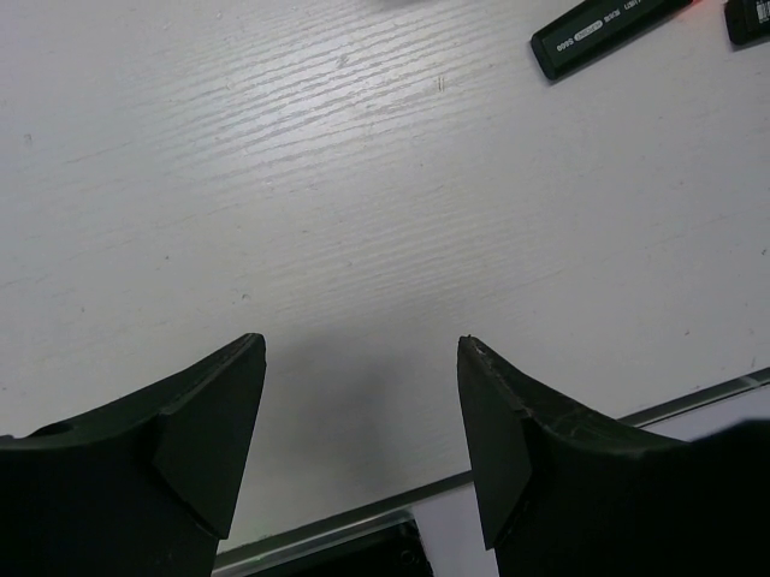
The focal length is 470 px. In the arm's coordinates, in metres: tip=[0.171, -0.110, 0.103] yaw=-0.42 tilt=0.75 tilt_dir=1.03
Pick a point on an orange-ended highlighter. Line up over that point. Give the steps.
Orange-ended highlighter: pixel (608, 31)
Going straight down, the gripper lands at: (346, 299)
Error right in the image ~ 0.122 m
Error up in the image ~ 0.128 m
Image right, in the arm's axes = (cos(yaw), sin(yaw)) = (cos(-0.42), sin(-0.42)) = (0.913, -0.408)
Image up, in the arm's axes = (-sin(yaw), cos(yaw)) = (0.408, 0.913)
Move = error right * image right + error up * image up = 0.122 * (0.913, -0.408) + 0.128 * (0.408, 0.913) = (0.164, 0.067) m
Target = tip + move = (0.171, -0.110) + (0.164, 0.067) = (0.335, -0.043) m
Length of the move = sqrt(0.164**2 + 0.067**2) = 0.177 m
Lined up to begin with (within 0.02 m)? 0.177 >= 0.02, so no
